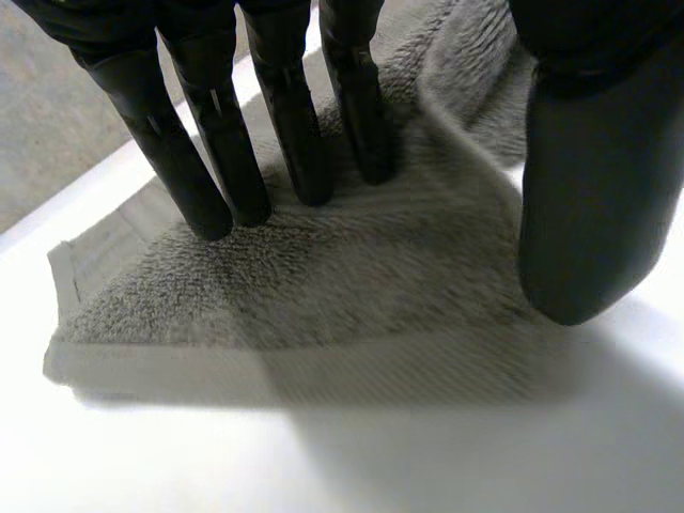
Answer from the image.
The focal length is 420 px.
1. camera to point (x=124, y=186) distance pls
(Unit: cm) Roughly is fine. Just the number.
51
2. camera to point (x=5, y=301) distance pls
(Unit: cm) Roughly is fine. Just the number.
41
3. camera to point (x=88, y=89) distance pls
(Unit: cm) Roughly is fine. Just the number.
59
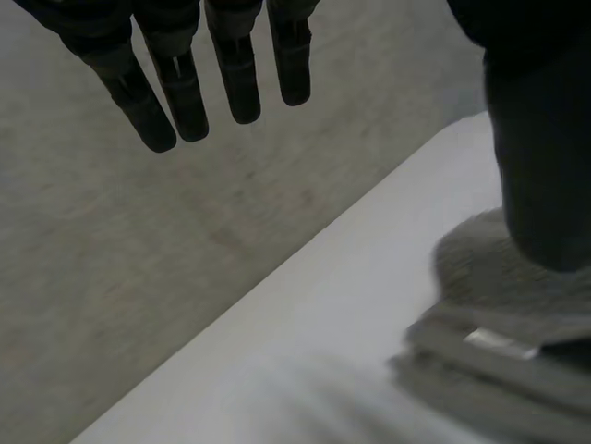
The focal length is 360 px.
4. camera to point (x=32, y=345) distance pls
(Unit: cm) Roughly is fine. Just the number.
50
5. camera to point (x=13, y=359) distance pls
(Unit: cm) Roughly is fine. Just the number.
49
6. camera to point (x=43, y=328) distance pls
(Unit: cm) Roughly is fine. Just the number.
51
